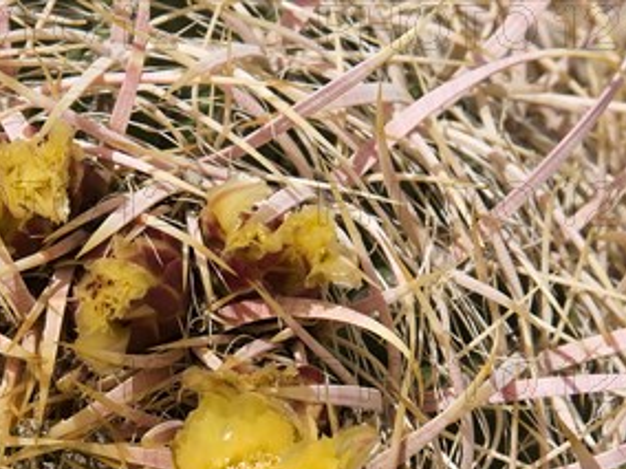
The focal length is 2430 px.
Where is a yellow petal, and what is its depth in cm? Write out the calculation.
Location: (228, 434)
Edge pixels: (175, 456), (285, 415)
Span in pixels = √((285 - 175)² + (456 - 415)²) = 117 px
True span ≈ 2.2 cm
Depth = focal length × true span / span in pixels = 2430 × 2.2 / 117 = 45.7 cm
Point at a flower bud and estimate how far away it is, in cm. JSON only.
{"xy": [27, 186], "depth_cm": 44.9}
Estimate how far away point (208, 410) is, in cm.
45.6
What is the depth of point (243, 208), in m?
0.46
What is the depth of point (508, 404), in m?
0.48
